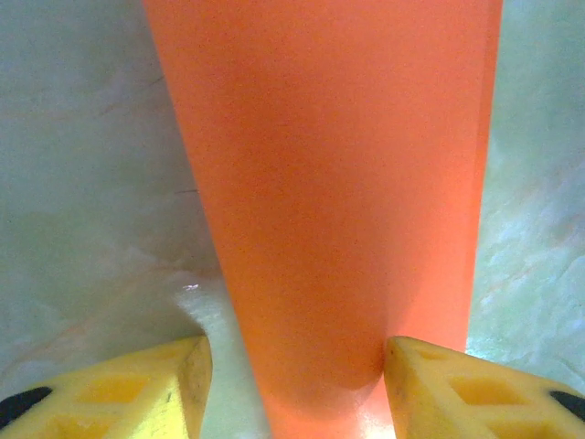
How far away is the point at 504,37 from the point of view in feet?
0.328

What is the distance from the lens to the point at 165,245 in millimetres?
79

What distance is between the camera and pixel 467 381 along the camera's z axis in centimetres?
7.0

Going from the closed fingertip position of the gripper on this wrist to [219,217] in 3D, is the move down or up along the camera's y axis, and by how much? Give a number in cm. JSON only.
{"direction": "up", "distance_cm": 3.0}

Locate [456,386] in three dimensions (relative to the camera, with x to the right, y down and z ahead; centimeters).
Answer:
(3.2, 3.3, 6.9)

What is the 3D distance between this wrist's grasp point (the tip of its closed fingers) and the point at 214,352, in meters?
0.023

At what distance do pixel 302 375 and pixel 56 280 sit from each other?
7.2 centimetres

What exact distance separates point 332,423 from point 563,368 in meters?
0.182

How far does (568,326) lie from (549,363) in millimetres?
26

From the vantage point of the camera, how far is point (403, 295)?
115mm

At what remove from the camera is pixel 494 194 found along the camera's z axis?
124mm

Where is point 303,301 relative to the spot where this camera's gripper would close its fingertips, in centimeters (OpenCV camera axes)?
(0.2, -0.7, 0.3)

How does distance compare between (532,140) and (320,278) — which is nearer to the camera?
(320,278)

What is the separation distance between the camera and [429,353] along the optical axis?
79 mm

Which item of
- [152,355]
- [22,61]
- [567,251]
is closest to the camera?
[22,61]

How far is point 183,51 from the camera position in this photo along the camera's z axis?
0.066 m

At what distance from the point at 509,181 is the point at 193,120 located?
0.363 feet

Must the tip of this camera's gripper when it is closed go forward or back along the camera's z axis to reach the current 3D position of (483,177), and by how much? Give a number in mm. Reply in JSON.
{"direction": "forward", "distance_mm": 23}

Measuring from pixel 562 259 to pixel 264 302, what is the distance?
150mm

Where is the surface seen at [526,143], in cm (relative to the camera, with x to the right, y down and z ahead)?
(8.0, -2.6, 12.2)

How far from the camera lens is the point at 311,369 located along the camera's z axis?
10.9 cm

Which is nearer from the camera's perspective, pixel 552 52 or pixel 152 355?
pixel 152 355

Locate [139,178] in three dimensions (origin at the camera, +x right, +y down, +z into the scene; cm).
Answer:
(-3.0, -0.8, 7.1)

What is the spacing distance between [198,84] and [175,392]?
0.197 feet

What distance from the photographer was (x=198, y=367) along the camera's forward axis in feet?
0.276

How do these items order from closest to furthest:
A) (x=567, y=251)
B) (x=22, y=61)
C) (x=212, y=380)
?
(x=22, y=61), (x=212, y=380), (x=567, y=251)
